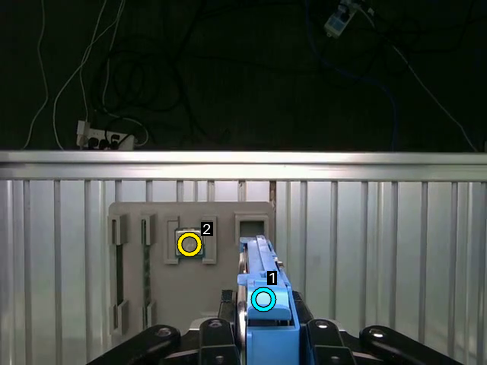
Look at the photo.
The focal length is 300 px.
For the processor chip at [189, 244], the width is 3.4 cm.
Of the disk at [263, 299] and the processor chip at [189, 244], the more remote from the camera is the processor chip.
